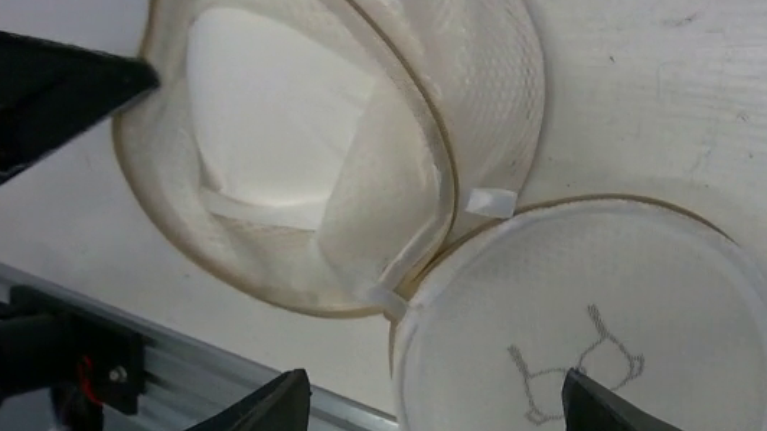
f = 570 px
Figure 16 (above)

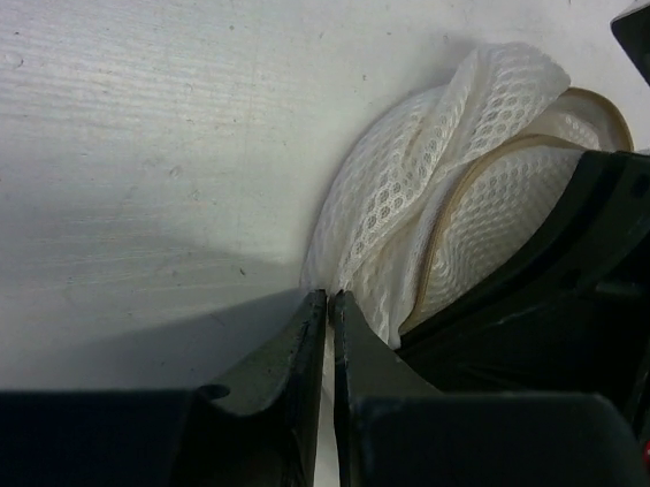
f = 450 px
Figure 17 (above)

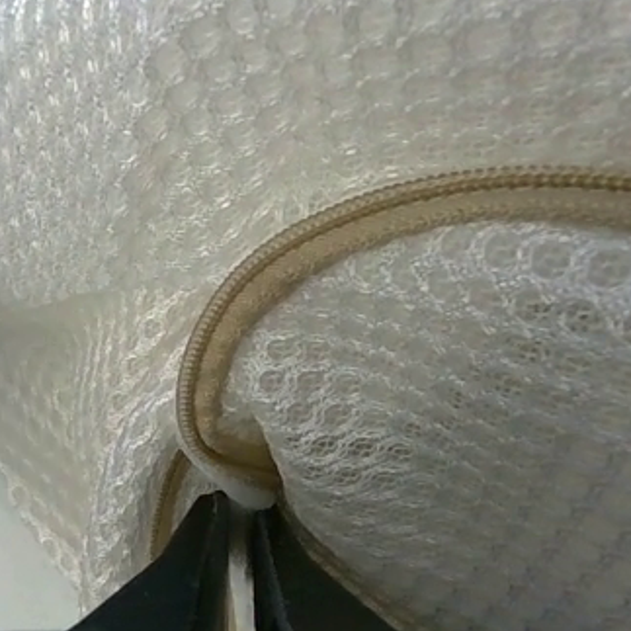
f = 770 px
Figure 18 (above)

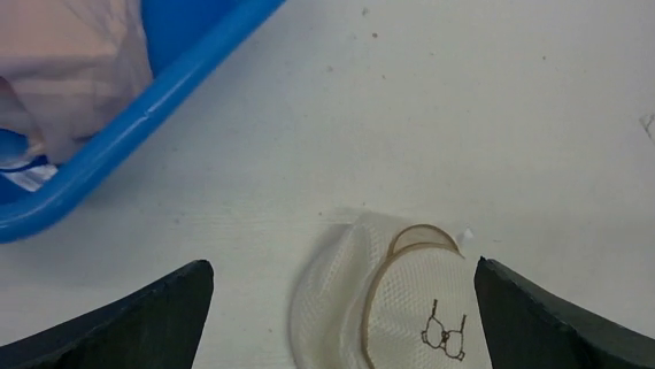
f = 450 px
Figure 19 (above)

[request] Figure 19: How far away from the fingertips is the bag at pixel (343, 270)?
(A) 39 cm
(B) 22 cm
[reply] (B)
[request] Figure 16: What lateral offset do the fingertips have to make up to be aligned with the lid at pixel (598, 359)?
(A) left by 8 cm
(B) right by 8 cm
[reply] (B)
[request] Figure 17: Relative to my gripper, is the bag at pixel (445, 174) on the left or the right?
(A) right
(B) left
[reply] (A)
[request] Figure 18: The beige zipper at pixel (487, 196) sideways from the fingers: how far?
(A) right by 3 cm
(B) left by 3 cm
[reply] (A)
